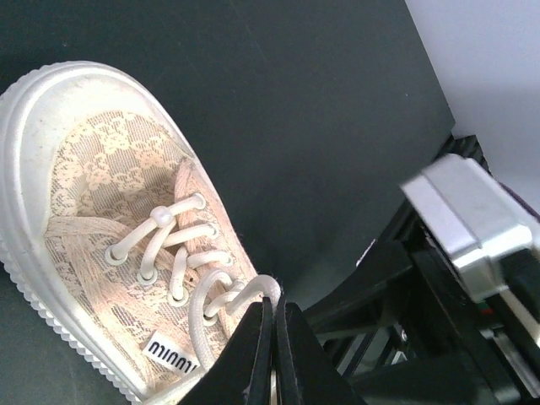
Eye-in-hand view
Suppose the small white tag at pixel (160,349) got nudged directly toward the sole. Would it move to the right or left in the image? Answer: Left
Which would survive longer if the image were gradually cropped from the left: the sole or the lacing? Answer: The lacing
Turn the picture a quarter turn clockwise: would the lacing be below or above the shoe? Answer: Below
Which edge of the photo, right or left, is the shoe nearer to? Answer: Left
